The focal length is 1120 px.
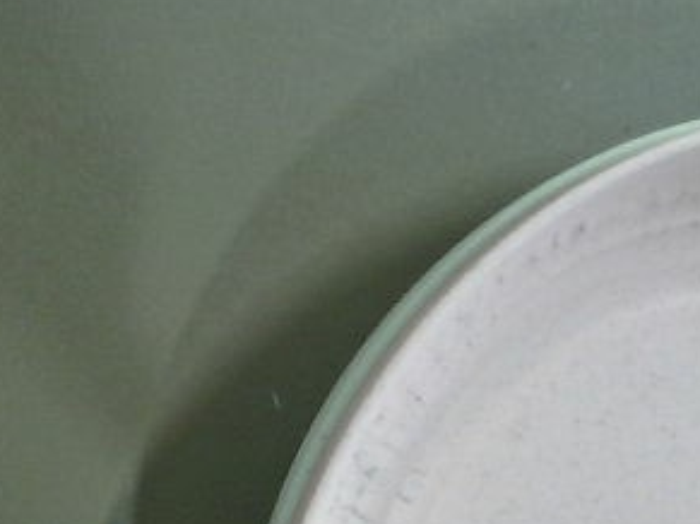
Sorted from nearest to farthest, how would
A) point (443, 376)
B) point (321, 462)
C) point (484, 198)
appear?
point (321, 462)
point (443, 376)
point (484, 198)

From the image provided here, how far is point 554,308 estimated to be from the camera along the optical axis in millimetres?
228

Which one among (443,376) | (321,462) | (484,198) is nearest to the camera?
(321,462)

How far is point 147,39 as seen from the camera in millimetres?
206

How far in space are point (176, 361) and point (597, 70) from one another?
0.353ft

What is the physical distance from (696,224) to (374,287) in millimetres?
66

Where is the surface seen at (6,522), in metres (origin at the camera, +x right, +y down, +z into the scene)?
(-0.065, 0.049, 0.203)

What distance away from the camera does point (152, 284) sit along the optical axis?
0.691 ft

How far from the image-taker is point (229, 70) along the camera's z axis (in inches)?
8.37

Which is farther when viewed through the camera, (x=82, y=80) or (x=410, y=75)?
(x=410, y=75)

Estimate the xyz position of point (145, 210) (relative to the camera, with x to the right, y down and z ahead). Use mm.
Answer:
(-38, -10, 208)

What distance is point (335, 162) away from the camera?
22.3cm

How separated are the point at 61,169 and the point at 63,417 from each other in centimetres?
4.7

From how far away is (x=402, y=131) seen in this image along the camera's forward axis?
0.228 m

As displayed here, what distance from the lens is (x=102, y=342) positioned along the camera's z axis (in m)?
0.208

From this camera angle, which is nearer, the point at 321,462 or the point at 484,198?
the point at 321,462

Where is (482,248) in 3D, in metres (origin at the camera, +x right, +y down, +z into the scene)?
(0.023, -0.002, 0.205)

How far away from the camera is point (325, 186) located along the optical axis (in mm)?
223

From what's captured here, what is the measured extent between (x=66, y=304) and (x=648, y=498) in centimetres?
13.1

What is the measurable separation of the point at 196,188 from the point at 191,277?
0.67 inches

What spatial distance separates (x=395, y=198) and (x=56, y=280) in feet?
0.230

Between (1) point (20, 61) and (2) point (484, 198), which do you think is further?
(2) point (484, 198)

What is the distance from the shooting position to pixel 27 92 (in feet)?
0.648
